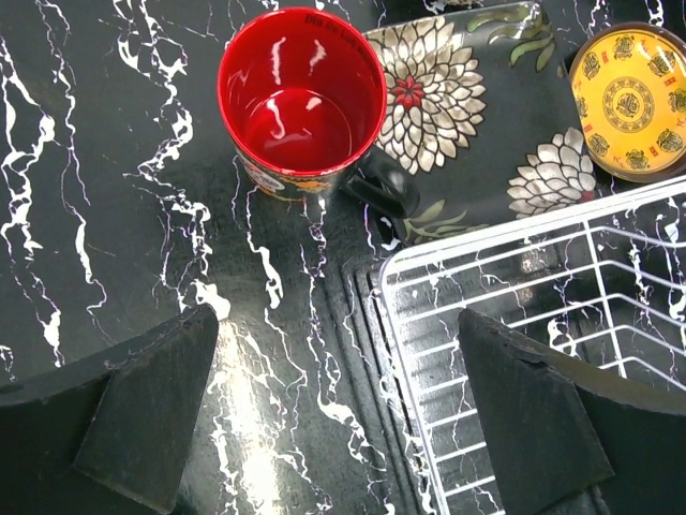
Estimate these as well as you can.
Between the surface at (567,488) and the surface at (437,150), the one more in the foreground is the surface at (567,488).
In this image, the depth of the red mug @ (300,102) is roughly 347mm.
From the camera's viewpoint, the closer of the surface at (56,477) and the surface at (384,44) is the surface at (56,477).
